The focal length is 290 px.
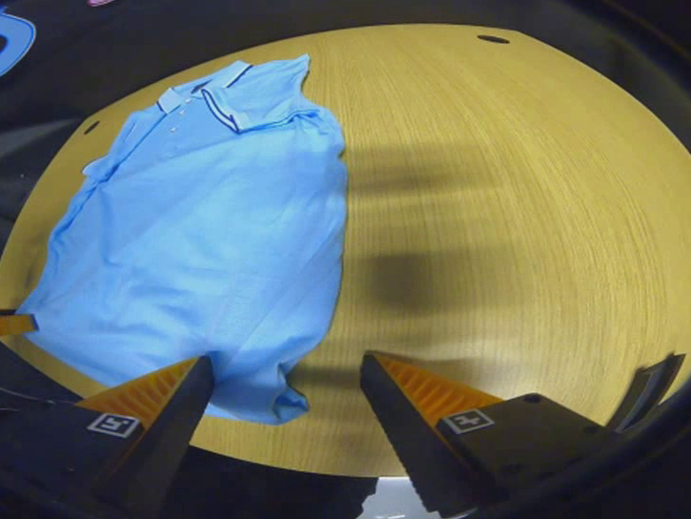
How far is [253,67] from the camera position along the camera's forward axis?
1.096ft

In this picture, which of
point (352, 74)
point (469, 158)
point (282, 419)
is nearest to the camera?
point (282, 419)

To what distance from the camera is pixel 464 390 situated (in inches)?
4.10

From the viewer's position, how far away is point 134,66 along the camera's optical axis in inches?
14.95

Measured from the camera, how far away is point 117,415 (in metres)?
0.057

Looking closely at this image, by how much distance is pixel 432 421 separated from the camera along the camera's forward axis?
0.267ft

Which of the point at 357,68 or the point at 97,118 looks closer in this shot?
the point at 357,68

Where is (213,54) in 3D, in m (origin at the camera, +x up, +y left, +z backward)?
(0.515, 0.247, -0.413)

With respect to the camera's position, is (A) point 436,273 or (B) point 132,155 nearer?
(A) point 436,273

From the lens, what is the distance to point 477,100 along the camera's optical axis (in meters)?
0.240

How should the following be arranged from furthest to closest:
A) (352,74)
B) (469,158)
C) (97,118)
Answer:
(97,118) → (352,74) → (469,158)

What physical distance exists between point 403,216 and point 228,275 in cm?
13.4

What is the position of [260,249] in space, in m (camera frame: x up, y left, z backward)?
(0.008, 0.060, -0.201)

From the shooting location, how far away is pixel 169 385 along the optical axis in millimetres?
97

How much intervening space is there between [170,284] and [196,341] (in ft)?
0.198

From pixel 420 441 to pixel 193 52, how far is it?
0.749 metres

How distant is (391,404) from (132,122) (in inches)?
22.33

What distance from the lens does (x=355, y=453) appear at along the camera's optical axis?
0.466 feet

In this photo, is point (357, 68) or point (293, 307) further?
point (357, 68)

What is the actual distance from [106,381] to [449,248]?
1.005 feet

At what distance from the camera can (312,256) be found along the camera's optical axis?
7.66 inches

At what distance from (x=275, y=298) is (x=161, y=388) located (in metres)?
0.102

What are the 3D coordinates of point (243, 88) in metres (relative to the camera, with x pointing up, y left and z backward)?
(0.268, 0.122, -0.307)
